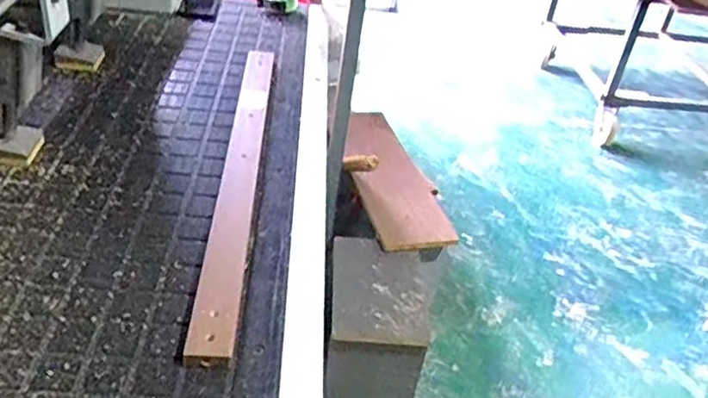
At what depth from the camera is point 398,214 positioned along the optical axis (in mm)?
1924

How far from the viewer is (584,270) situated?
2277 millimetres

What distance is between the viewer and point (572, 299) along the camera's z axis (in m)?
2.143

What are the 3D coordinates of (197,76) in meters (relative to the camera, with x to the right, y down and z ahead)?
(-0.317, -0.249, 1.328)

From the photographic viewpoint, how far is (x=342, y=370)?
157.9 centimetres

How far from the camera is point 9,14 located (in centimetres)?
85.7

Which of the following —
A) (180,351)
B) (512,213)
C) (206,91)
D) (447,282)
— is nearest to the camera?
(180,351)

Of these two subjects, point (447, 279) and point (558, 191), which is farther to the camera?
point (558, 191)

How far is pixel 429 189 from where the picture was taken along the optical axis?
2.052 meters

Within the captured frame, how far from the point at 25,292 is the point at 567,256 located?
192.4cm

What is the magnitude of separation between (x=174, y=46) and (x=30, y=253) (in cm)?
72.7

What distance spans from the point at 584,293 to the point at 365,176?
860mm

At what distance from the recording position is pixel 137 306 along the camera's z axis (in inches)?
30.40

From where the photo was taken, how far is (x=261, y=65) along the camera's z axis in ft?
4.335

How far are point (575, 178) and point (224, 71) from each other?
6.237 feet

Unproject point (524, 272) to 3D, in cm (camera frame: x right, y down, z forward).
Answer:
(57.9, 25.1, 223.1)

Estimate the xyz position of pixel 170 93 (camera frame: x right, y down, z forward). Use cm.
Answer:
(-35.2, -20.2, 125.6)

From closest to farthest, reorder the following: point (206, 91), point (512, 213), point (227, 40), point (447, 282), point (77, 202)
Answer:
point (77, 202), point (206, 91), point (227, 40), point (447, 282), point (512, 213)

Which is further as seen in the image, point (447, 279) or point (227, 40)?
point (447, 279)

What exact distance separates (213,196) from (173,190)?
6.4cm

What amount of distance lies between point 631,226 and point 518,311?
2.501 ft

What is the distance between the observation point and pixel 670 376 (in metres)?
1.899

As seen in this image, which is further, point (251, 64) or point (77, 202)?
point (251, 64)
